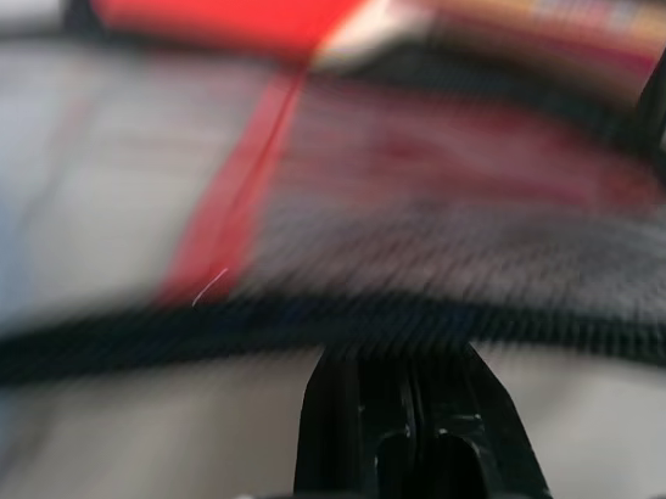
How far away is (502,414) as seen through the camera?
64mm

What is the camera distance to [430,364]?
0.226 ft

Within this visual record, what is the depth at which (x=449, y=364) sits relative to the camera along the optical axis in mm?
69

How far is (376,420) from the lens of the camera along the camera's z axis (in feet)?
0.20

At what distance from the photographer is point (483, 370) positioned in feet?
0.23

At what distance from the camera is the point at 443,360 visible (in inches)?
2.74

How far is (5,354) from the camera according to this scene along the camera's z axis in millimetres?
97

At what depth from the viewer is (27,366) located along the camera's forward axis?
94 millimetres
